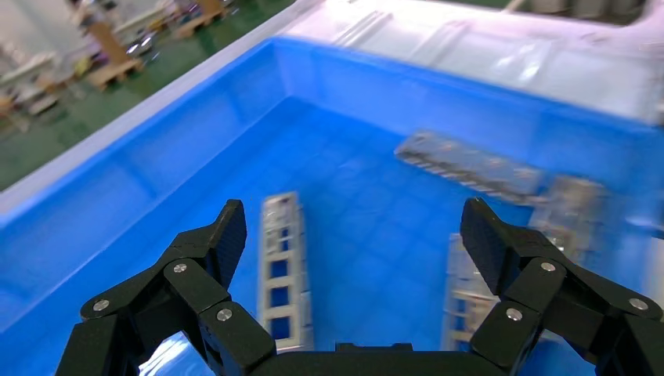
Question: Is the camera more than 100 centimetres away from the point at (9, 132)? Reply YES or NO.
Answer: YES

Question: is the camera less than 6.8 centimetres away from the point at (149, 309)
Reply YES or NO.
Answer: NO

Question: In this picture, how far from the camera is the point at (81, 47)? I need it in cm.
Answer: 283.2 centimetres

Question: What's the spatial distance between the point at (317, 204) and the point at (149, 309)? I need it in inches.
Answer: 9.2 inches

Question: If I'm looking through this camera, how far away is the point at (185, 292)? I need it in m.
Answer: 0.094 metres

